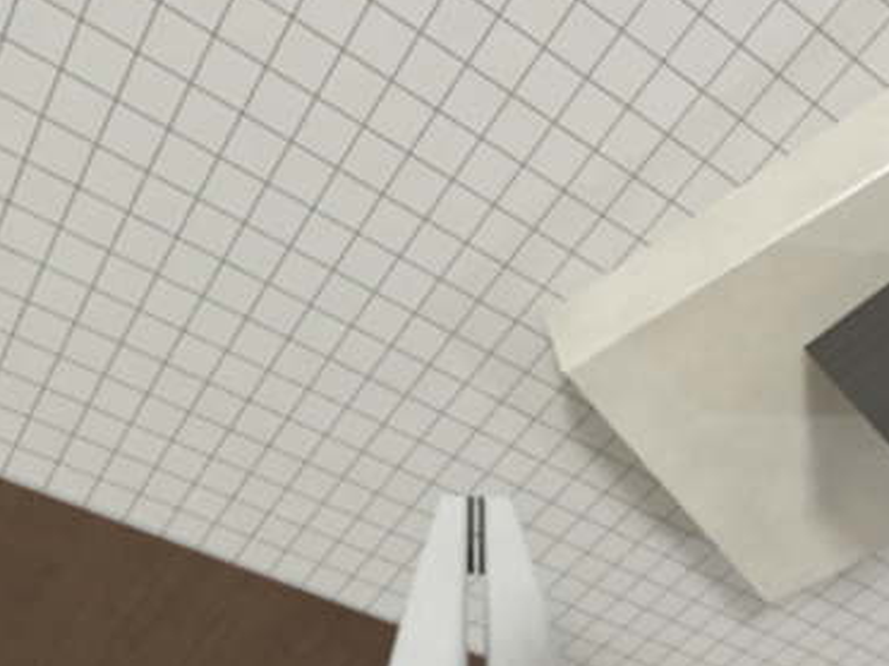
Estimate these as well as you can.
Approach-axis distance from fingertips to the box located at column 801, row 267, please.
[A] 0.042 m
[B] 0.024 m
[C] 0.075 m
C
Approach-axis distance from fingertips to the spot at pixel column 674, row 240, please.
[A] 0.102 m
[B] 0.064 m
A
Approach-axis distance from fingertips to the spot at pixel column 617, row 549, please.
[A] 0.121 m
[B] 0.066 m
A
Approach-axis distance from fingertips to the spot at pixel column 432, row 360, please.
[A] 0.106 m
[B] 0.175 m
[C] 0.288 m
A
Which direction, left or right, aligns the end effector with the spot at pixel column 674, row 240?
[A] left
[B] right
B
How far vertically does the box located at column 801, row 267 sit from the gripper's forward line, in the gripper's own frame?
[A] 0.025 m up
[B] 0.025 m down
A
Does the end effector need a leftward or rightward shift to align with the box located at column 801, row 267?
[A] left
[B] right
B
